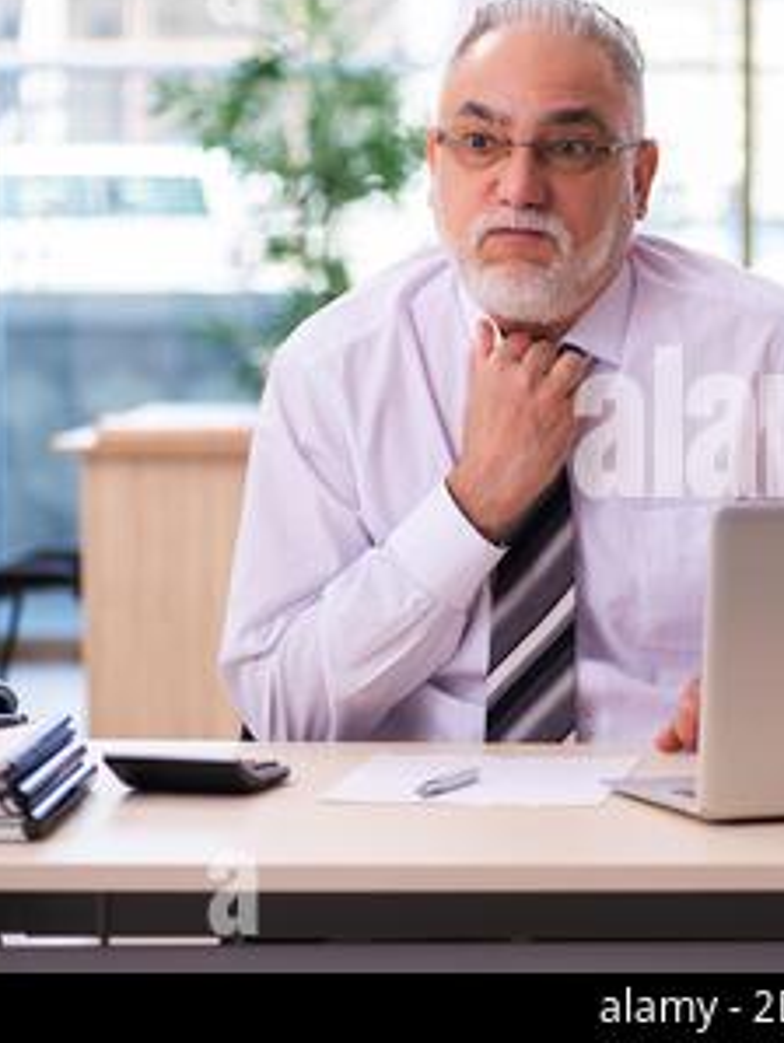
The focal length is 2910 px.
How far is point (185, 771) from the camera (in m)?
2.67
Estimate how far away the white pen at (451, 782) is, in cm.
270.9
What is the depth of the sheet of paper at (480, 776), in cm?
275.6
